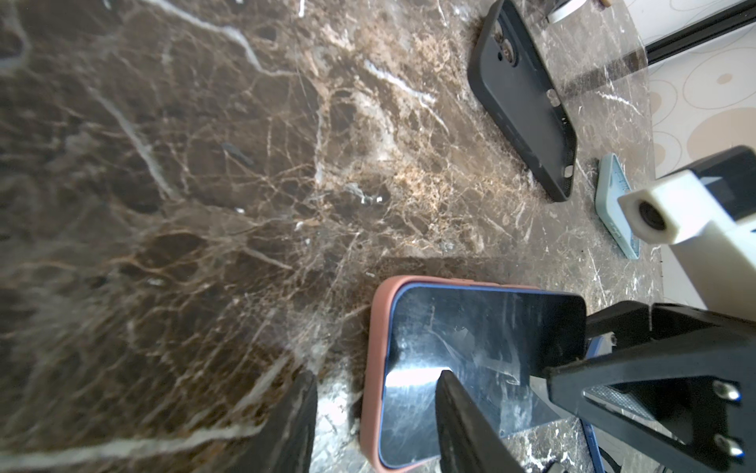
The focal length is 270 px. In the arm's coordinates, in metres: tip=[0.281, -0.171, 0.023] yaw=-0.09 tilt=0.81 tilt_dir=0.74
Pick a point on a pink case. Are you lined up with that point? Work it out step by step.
Pink case: pixel (375, 347)
Where the gripper would land if lowered straight down: (347, 373)
Error right in the image ≈ 0.007 m
Error up in the image ≈ 0.010 m
Image right, in the arm's axes = (cos(yaw), sin(yaw)) = (cos(-0.09), sin(-0.09)) = (0.996, -0.090)
Image up, in the arm's axes = (-sin(yaw), cos(yaw)) = (0.090, 0.996)
Move = error right × image right + error up × image up = 0.007 × (0.996, -0.090) + 0.010 × (0.090, 0.996) = (0.008, 0.009) m
New position = tip + move = (0.281, -0.171) + (0.008, 0.009) = (0.289, -0.162) m
Length of the move = √(0.008² + 0.009²) = 0.012 m
Lined up (within 0.02 m)? 0.012 < 0.02, so yes
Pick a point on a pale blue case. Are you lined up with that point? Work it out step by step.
Pale blue case: pixel (609, 184)
Where the gripper would land if lowered straight down: (347, 373)
Error right in the image ≈ 0.326 m
Error up in the image ≈ 0.124 m
Image right, in the arm's axes = (cos(yaw), sin(yaw)) = (cos(-0.09), sin(-0.09)) = (0.996, -0.090)
Image up, in the arm's axes = (-sin(yaw), cos(yaw)) = (0.090, 0.996)
Move = error right × image right + error up × image up = 0.326 × (0.996, -0.090) + 0.124 × (0.090, 0.996) = (0.336, 0.094) m
New position = tip + move = (0.281, -0.171) + (0.336, 0.094) = (0.617, -0.077) m
Length of the move = √(0.336² + 0.094²) = 0.349 m
Lined up (within 0.02 m)? 0.349 ≥ 0.02, so no
